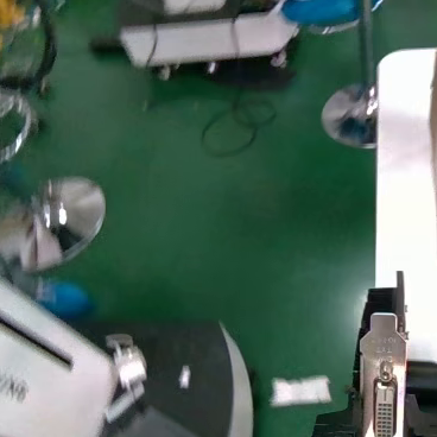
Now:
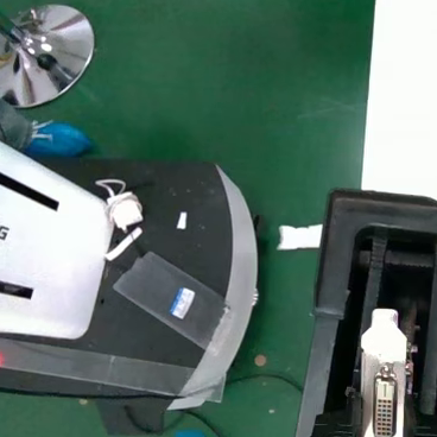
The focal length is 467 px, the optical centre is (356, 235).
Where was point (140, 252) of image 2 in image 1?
[141, 410]
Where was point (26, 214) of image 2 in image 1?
[42, 370]
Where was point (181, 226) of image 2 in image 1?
[184, 381]
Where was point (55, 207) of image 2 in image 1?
[68, 363]
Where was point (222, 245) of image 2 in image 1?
[222, 401]
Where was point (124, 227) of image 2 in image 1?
[127, 385]
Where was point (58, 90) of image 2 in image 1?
[64, 255]
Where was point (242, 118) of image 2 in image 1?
[239, 278]
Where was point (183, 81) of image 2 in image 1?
[185, 245]
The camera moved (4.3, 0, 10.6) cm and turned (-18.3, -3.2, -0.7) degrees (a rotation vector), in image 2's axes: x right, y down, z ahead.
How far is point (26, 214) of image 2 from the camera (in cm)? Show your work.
Match in image 1: (42, 370)
Lens distortion: too large to triangulate
Depth ≈ 73.3 cm
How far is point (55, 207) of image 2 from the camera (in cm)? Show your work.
Match in image 1: (68, 363)
Lens distortion: too large to triangulate
Depth ≈ 79.1 cm
